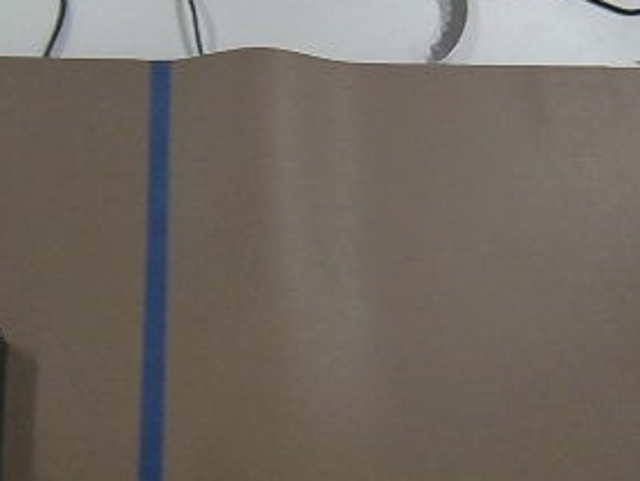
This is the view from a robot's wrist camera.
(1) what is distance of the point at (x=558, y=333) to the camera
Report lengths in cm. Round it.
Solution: 51
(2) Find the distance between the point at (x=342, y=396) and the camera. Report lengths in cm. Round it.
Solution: 48
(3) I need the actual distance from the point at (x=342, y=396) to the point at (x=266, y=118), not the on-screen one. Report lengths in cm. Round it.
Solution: 15
